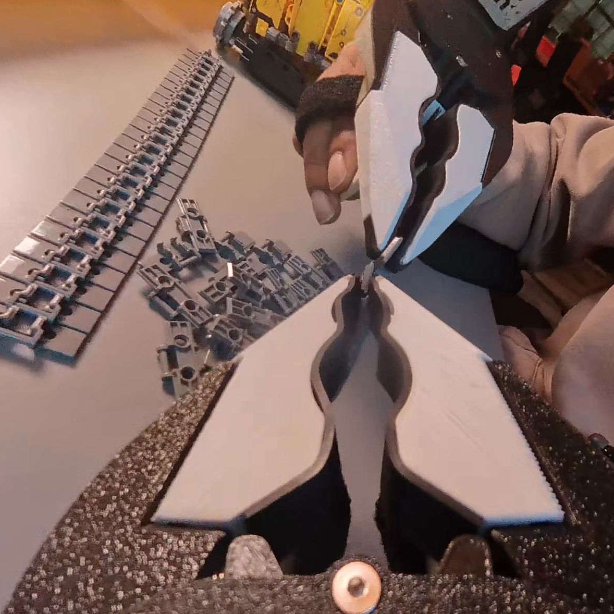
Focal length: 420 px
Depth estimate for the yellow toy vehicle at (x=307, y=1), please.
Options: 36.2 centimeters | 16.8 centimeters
36.2 centimeters
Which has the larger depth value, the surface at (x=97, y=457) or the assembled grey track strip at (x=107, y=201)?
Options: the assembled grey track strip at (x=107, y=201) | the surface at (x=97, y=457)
the assembled grey track strip at (x=107, y=201)
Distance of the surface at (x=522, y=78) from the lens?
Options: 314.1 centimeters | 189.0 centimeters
314.1 centimeters
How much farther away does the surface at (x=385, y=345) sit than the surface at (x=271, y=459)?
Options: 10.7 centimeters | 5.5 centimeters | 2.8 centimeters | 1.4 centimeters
2.8 centimeters
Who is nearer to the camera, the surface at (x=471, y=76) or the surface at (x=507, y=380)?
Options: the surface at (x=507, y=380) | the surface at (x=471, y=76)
the surface at (x=507, y=380)
